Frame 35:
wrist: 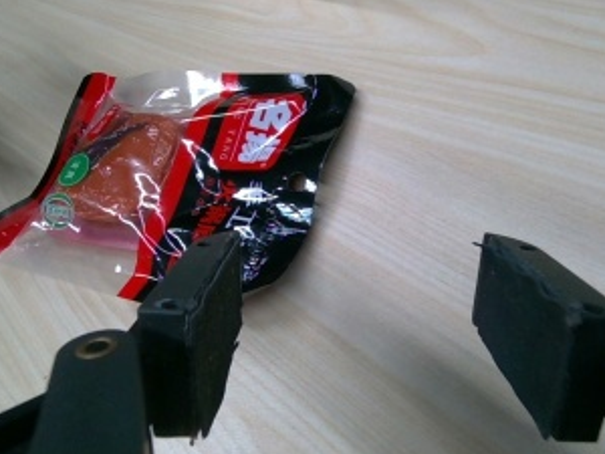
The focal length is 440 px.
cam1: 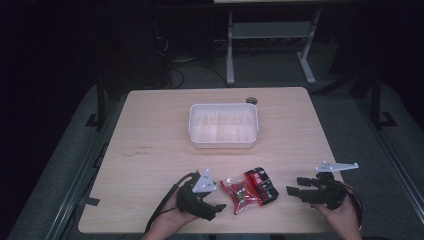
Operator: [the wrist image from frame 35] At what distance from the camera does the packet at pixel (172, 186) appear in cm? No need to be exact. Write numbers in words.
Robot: nineteen centimetres
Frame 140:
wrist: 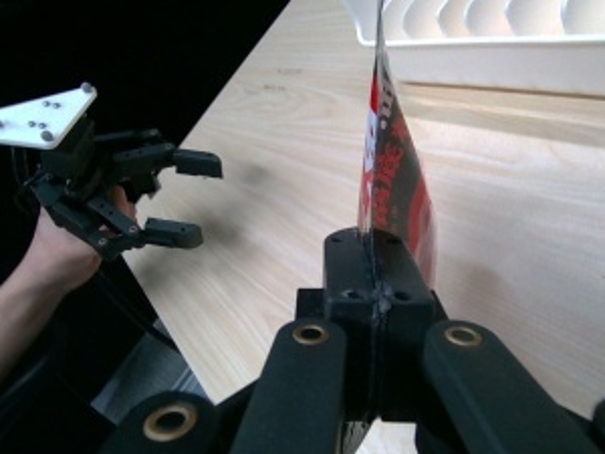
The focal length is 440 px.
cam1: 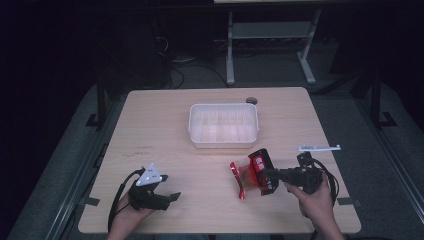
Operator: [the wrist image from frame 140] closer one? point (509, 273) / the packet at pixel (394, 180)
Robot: the packet at pixel (394, 180)
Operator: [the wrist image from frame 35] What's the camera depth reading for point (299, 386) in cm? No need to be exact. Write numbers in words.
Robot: fourteen centimetres
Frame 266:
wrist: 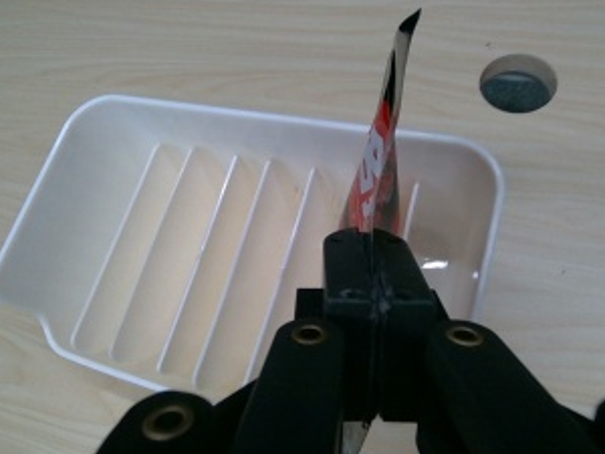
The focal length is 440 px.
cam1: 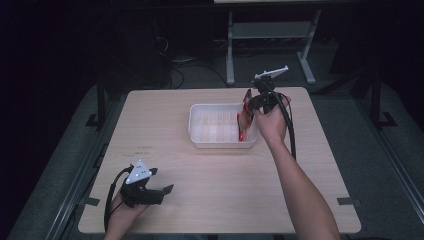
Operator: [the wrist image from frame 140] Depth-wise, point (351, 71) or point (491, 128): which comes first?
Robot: point (491, 128)
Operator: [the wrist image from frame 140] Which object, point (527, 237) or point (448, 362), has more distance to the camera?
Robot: point (527, 237)
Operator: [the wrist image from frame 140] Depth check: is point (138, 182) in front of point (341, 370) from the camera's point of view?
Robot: no
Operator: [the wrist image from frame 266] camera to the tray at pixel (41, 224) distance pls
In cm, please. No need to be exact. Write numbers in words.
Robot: twenty-four centimetres
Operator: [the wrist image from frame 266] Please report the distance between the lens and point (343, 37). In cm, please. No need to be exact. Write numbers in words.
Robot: thirty-four centimetres
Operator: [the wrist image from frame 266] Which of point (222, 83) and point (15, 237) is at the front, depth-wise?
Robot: point (15, 237)
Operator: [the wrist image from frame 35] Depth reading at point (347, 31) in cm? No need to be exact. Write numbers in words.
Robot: twenty-two centimetres
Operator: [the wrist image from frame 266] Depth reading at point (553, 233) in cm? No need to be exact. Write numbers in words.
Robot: twenty-five centimetres
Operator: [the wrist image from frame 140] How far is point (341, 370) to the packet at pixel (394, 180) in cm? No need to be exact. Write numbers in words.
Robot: seven centimetres
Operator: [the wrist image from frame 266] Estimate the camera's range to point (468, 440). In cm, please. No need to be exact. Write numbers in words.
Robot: five centimetres
